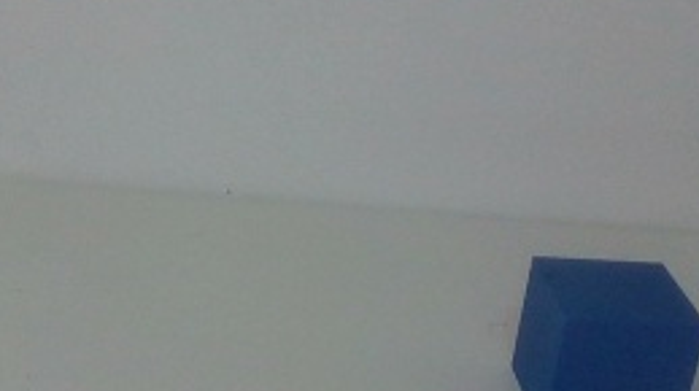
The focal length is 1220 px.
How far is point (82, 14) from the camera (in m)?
0.621
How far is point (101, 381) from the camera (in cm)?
49.0
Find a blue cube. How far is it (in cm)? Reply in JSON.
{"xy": [611, 324], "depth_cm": 43.9}
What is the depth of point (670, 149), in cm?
62.6
